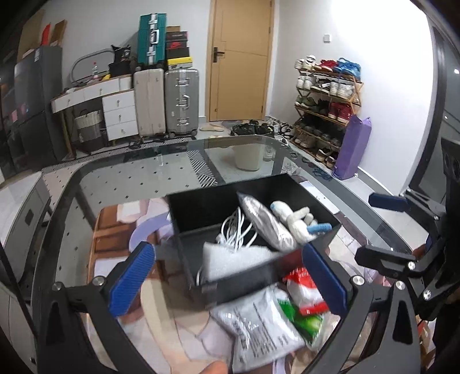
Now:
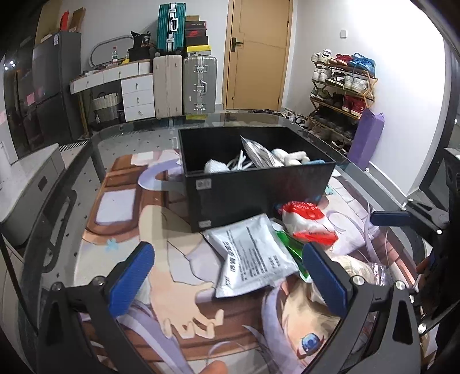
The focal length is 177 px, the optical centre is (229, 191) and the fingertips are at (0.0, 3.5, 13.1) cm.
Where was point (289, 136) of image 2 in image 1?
[287, 182]
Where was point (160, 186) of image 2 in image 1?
[154, 254]
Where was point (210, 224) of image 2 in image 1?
[216, 303]
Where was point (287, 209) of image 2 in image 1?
[291, 278]
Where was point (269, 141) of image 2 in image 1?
[266, 190]
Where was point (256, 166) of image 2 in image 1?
[255, 229]
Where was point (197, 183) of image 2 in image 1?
[203, 289]
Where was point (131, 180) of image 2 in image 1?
[122, 244]
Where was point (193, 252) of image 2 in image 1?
[203, 331]
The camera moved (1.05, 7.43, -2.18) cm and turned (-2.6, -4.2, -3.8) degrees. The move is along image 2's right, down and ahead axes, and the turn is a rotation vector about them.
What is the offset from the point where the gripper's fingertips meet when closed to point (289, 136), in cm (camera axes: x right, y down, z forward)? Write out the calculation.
Match in image 1: (287, 182)
Lens distortion: too large to triangulate
Depth ≈ 26.5 cm
Right of the camera ≈ 9.7 cm
Down from the camera ≈ -8.9 cm
Offset = (right, down, depth) − fingertips = (9.7, -8.9, 26.5) − (0.0, 3.5, 13.1) = (9.7, -12.4, 13.4) cm
Between the fingers? no
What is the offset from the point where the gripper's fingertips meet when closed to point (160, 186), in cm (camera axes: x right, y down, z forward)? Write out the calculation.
Match in image 1: (154, 254)
Lens distortion: too large to triangulate
Depth ≈ 24.2 cm
Right of the camera ≈ -9.9 cm
Down from the camera ≈ -0.7 cm
Offset = (right, down, depth) − fingertips = (-9.9, -0.7, 24.2) − (0.0, 3.5, 13.1) = (-9.9, -4.2, 11.1) cm
Between the fingers? no
